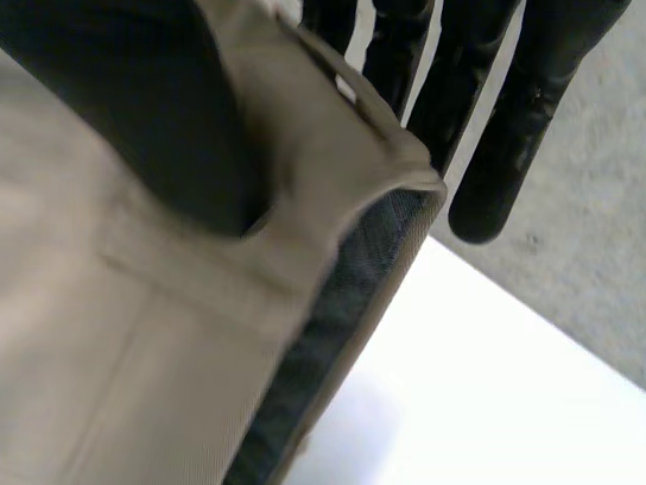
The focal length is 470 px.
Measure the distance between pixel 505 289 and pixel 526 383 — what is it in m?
0.194

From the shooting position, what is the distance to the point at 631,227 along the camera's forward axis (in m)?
0.526

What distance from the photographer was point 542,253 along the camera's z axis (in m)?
0.584

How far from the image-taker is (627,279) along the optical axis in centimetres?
53.8

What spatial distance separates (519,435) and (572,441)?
2.55 inches

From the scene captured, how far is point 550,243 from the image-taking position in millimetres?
576

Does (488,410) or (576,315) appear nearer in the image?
(488,410)

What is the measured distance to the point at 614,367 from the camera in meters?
0.566

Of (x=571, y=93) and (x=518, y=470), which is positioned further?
(x=571, y=93)

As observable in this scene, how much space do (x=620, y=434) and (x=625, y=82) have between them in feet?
1.205

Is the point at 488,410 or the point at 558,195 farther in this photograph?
the point at 558,195

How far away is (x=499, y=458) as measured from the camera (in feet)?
1.121

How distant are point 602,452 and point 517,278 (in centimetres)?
24.4

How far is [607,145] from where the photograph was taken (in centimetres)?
52.2

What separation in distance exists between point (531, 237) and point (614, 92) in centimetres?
18.9

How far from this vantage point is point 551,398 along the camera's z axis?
1.452ft

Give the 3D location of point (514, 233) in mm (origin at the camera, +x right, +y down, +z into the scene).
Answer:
(247, -12, 597)

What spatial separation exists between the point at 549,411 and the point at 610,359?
0.206 meters

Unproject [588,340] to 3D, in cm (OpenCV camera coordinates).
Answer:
(33.0, 12.2, 57.5)

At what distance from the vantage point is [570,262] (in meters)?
0.568

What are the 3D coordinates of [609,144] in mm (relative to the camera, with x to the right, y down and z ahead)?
(326, -111, 520)
